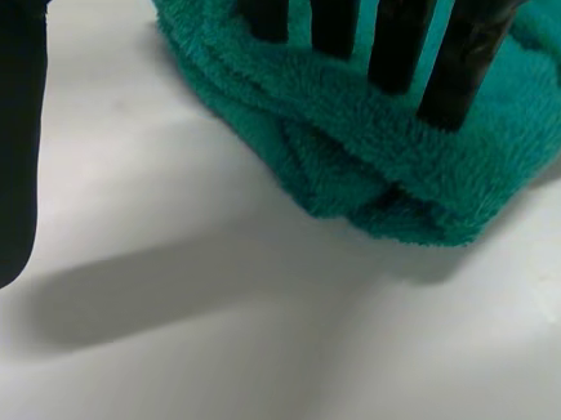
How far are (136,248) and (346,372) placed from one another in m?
0.115

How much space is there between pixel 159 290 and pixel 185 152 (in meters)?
0.086

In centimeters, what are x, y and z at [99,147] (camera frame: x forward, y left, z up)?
(27.5, 10.0, 3.5)

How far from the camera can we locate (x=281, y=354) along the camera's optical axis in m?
0.226

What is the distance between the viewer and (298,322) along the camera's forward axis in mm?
236

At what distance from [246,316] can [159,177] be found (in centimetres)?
9.1

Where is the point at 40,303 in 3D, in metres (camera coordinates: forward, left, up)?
(0.218, 0.108, -0.042)

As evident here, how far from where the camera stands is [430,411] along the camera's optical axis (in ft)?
0.736

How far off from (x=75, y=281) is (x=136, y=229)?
3.9 centimetres

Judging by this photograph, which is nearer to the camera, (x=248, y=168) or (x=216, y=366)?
(x=216, y=366)

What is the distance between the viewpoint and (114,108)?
0.966ft

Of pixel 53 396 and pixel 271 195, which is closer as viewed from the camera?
pixel 53 396

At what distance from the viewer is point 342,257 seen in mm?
261

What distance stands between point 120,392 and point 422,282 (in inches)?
6.09

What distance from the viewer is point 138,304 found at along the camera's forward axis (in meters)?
0.226

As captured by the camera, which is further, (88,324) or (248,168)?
(248,168)

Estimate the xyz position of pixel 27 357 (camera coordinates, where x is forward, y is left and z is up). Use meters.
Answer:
(0.204, 0.107, -0.063)

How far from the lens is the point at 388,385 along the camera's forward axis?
0.227 metres

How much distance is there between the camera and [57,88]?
0.971 feet

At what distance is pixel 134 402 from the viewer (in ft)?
0.663

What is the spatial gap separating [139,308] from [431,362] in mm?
136
